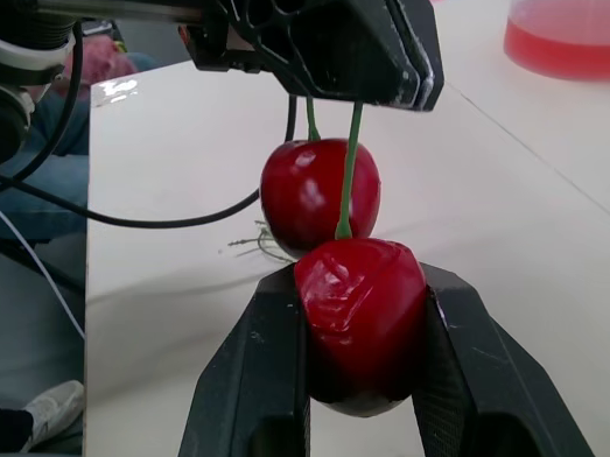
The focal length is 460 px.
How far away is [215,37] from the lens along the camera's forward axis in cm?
12.4

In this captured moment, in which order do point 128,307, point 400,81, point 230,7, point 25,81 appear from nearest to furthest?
1. point 400,81
2. point 230,7
3. point 25,81
4. point 128,307

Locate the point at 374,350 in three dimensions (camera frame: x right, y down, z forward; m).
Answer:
(0.011, 0.019, 0.069)

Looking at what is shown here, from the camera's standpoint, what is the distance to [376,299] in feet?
0.228

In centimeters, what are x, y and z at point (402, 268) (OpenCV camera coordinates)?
(1.6, 0.7, 7.4)

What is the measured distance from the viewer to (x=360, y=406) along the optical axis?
7.3 centimetres

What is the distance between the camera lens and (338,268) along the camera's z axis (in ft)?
0.240

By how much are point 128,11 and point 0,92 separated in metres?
0.160

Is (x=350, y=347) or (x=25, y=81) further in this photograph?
(x=25, y=81)

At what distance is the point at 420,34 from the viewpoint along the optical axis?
67 mm

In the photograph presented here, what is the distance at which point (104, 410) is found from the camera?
0.277m

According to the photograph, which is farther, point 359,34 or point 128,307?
point 128,307

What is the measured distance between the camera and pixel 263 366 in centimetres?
6.2

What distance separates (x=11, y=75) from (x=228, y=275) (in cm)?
18.0

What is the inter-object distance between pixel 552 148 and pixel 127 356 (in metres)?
0.387

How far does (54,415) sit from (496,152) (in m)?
0.999

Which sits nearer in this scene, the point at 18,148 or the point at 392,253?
the point at 392,253

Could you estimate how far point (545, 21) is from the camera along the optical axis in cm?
47.4

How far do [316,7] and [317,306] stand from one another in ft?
0.154

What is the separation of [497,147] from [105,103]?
0.463m

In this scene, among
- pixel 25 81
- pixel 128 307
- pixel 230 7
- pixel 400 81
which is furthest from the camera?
pixel 128 307

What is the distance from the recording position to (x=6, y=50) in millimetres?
212

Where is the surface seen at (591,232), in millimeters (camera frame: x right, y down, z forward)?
(210, 3, 327)
